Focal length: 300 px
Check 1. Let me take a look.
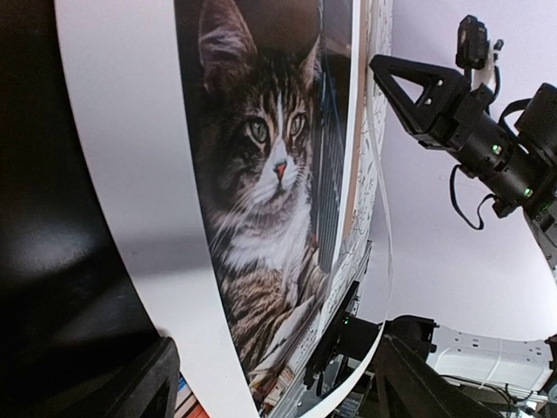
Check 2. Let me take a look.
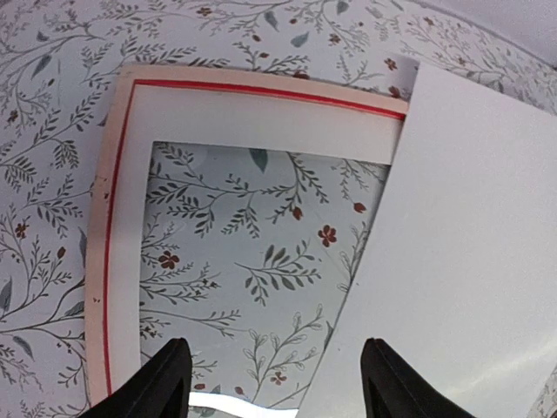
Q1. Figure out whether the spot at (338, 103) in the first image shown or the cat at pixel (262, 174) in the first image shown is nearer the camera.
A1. The cat at pixel (262, 174) in the first image shown.

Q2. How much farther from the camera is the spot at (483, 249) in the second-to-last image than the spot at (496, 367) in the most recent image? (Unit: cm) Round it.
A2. 25 cm.

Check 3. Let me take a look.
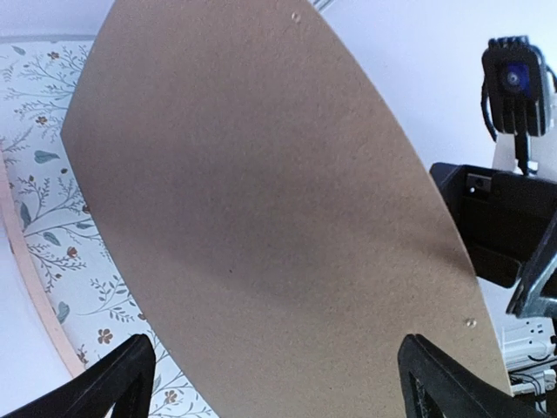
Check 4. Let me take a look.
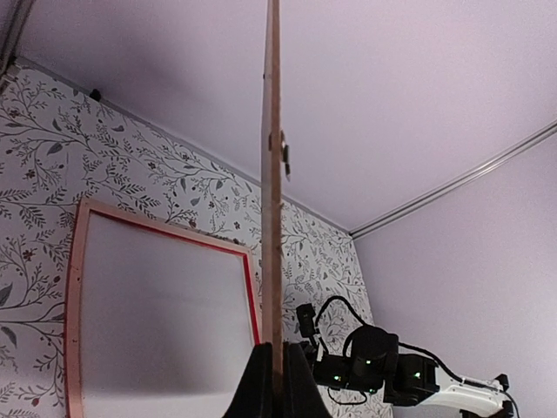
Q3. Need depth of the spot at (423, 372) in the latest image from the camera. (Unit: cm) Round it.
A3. 38 cm.

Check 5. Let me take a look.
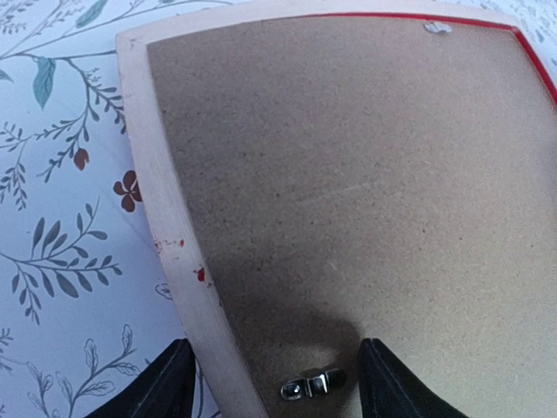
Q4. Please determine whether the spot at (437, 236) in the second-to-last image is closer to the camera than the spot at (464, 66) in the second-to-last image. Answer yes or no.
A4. No.

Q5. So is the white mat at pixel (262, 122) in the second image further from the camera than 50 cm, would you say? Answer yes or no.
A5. No.

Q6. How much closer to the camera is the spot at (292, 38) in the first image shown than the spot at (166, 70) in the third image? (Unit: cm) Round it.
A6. 5 cm.

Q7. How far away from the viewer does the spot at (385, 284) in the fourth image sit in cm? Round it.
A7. 100 cm.

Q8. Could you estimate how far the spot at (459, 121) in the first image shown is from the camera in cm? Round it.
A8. 20 cm.

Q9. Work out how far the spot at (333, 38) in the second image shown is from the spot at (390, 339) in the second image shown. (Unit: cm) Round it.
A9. 31 cm.

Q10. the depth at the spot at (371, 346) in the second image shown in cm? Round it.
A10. 9 cm.

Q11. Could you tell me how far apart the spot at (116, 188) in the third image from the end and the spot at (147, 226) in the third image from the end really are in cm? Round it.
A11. 5 cm.

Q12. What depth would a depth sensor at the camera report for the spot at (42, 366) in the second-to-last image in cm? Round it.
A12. 22 cm.

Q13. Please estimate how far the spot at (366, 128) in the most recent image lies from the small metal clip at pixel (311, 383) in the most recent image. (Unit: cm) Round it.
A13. 10 cm.

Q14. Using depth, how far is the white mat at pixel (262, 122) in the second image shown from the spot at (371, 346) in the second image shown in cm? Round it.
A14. 20 cm.

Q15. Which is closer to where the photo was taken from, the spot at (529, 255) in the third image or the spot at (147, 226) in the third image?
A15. The spot at (529, 255) in the third image.

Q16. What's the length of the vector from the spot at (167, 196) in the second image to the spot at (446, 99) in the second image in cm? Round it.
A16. 28 cm.

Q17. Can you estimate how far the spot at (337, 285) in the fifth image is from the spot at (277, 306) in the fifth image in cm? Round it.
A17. 2 cm.

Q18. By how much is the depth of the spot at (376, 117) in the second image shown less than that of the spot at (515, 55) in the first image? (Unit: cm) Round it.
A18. 5 cm.

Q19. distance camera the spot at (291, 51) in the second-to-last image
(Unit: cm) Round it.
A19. 47 cm.

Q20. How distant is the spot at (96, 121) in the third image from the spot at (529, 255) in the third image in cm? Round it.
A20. 35 cm.

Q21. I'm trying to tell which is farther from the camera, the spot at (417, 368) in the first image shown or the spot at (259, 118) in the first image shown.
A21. The spot at (259, 118) in the first image shown.

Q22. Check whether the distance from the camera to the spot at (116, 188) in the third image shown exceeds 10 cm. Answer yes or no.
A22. Yes.

